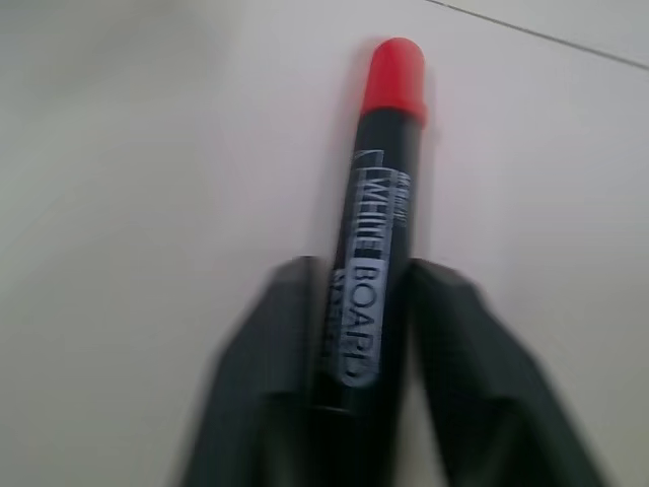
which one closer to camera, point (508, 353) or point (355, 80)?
It looks like point (508, 353) is nearer.
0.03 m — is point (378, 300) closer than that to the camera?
no
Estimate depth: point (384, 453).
It's roughly 0.074 m from the lens.
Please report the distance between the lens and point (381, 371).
Depth: 0.078 m.
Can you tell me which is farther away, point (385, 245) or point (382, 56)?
Point (382, 56) sits farther back.
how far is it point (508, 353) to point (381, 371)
roughly 0.024 m
